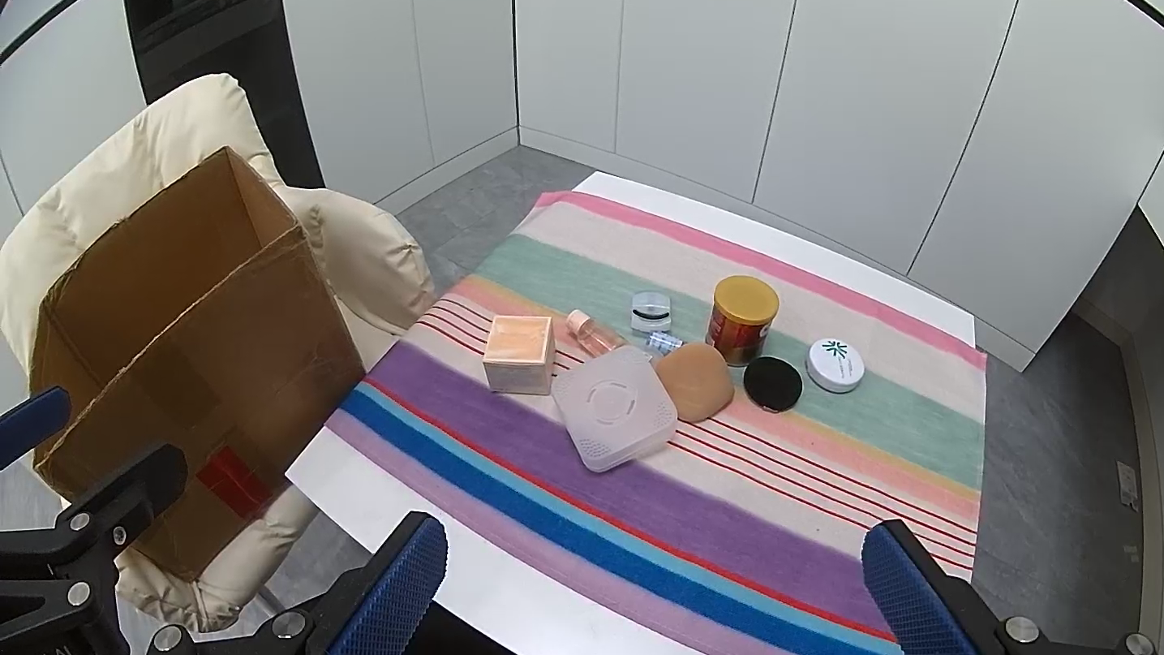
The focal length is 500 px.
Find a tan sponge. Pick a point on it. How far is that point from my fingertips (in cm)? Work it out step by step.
Where the fingertips would meet: at (655, 514), depth ~ 12.9 cm
Tan sponge: at (696, 381), depth ~ 41.1 cm
Ahead = object depth - fingertip depth = 41.1 - 12.9 = 28.2 cm
Right of the fingertips ~ 3.6 cm
Down from the fingertips ~ -3.3 cm
Total distance = sqrt(ahead**2 + right**2 + down**2) = sqrt(28.2**2 + 3.6**2 + (-3.3)**2) = 28.6 cm
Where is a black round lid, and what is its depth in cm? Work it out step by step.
Location: (773, 385)
Opposite edges: (742, 375), (801, 393)
Apparent size = sqrt((801 - 742)**2 + (393 - 375)**2) = 62 px
Real size ~ 5.6 cm
Distance = focal length * real size / apparent size = 500 * 5.6 / 62 = 45.2 cm
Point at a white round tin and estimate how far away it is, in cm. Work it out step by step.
Location: (836, 366)
Opposite edges: (809, 347), (859, 384)
Apparent size = sqrt((859 - 809)**2 + (384 - 347)**2) = 62 px
Real size ~ 5.8 cm
Distance = focal length * real size / apparent size = 500 * 5.8 / 62 = 46.8 cm
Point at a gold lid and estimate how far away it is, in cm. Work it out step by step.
Location: (745, 317)
Opposite edges: (716, 285), (776, 314)
Apparent size = sqrt((776 - 716)**2 + (314 - 285)**2) = 67 px
Real size ~ 5.8 cm
Distance = focal length * real size / apparent size = 500 * 5.8 / 67 = 43.3 cm
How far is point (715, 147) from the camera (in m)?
1.26
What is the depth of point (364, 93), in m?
1.00
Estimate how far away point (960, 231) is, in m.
1.02
